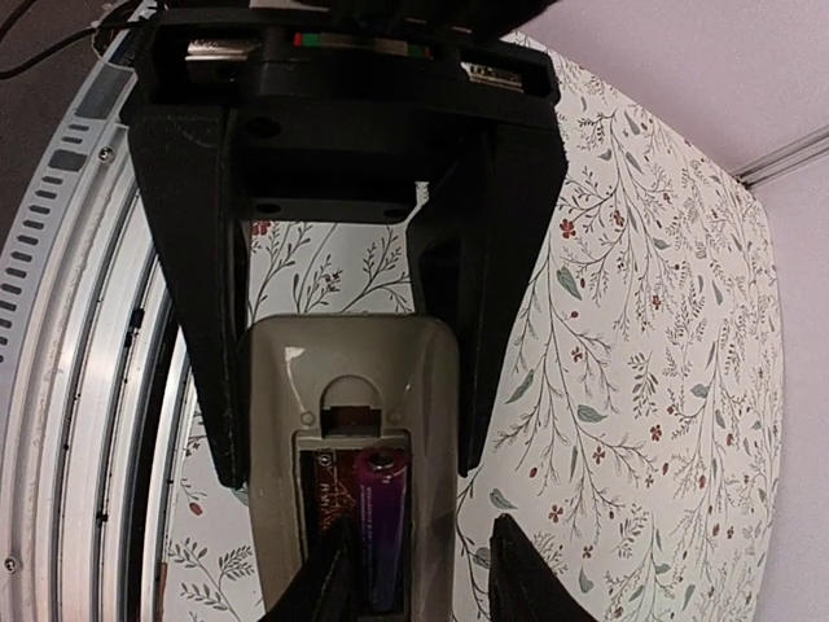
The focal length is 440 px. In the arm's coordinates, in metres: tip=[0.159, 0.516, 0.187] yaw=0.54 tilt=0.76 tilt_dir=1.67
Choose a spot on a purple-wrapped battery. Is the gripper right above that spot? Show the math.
Purple-wrapped battery: pixel (381, 467)
Going straight down, the gripper lands at: (422, 534)
Error right in the image ≈ -0.012 m
Error up in the image ≈ 0.019 m
Image right, in the arm's axes = (cos(yaw), sin(yaw)) = (cos(0.54), sin(0.54)) = (0.858, 0.514)
Image up, in the arm's axes = (-sin(yaw), cos(yaw)) = (-0.514, 0.858)
Move = error right × image right + error up × image up = -0.012 × (0.858, 0.514) + 0.019 × (-0.514, 0.858) = (-0.020, 0.010) m
Goal = tip + move = (0.159, 0.516) + (-0.020, 0.010) = (0.139, 0.526) m
Length of the move = √((-0.020)² + 0.010²) = 0.022 m
Lined up (within 0.02 m)? 0.022 ≥ 0.02, so no
